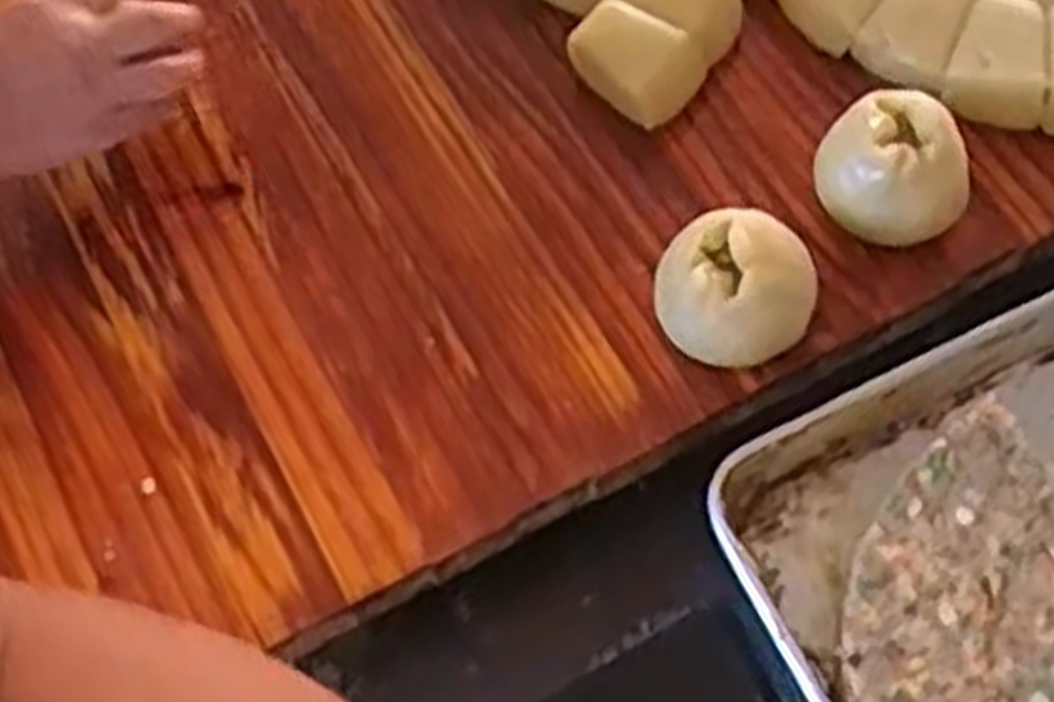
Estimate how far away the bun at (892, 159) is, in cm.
68.8
